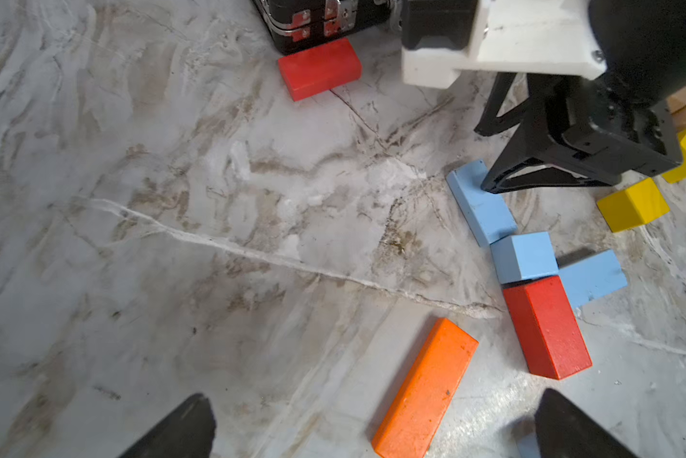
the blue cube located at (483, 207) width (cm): 3.1
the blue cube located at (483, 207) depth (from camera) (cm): 24.9
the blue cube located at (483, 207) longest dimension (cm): 5.9
